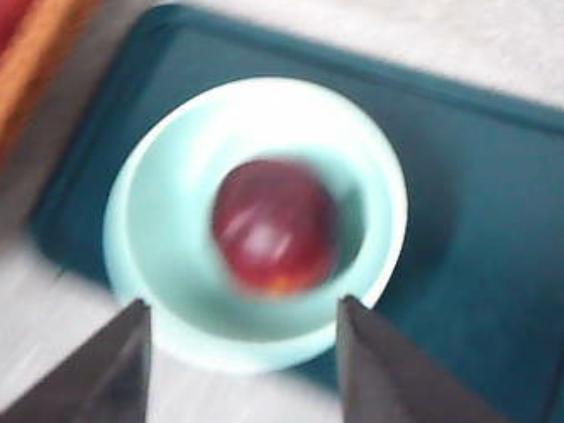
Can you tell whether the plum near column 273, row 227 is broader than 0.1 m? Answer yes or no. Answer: no
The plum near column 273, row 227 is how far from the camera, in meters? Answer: 0.305 m
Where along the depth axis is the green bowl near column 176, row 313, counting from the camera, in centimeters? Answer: 31.3 cm
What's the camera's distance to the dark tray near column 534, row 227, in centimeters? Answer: 33.8 cm
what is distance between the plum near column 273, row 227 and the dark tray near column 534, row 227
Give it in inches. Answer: 4.8 in
